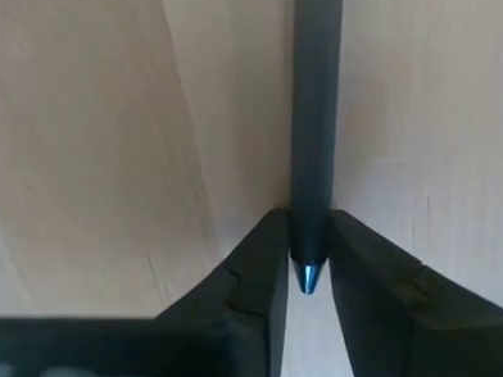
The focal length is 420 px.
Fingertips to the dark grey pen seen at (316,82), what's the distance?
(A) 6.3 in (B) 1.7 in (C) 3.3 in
B

